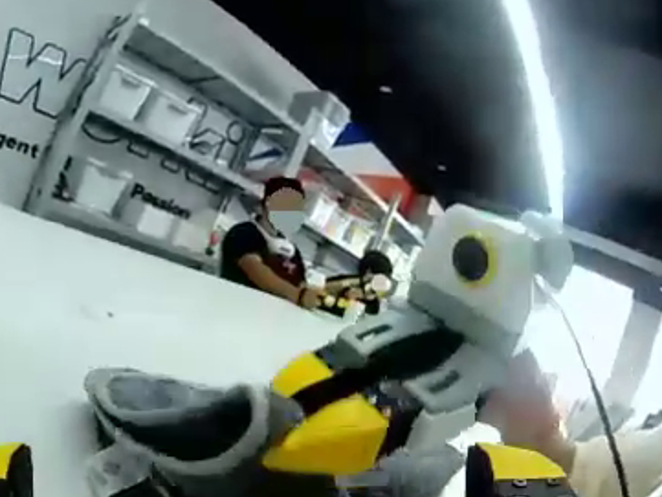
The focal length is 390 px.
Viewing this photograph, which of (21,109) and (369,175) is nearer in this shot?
(21,109)

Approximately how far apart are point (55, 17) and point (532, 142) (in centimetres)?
412.8

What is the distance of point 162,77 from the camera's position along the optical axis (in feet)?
7.912

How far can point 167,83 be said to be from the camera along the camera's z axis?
96.94 inches

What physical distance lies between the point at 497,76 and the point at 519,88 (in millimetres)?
220

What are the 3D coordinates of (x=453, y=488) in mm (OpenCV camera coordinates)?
(150, 254, 355)

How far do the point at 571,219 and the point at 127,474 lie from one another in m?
5.475

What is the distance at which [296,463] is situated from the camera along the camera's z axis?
13.0 cm

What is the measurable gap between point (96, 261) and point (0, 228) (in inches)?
7.79

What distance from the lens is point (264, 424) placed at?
0.128 meters

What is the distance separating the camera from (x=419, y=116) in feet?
12.600

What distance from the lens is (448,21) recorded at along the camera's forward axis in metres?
2.382

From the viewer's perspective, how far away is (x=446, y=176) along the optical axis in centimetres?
506.0

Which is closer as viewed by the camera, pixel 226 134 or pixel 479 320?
pixel 479 320

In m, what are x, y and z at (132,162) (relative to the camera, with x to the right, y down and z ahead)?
(-1.385, -0.647, 2.482)

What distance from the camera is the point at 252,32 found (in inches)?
116.59

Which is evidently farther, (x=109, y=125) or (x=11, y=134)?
(x=109, y=125)

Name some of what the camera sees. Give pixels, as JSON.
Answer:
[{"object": "grey towel", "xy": [222, 474]}]
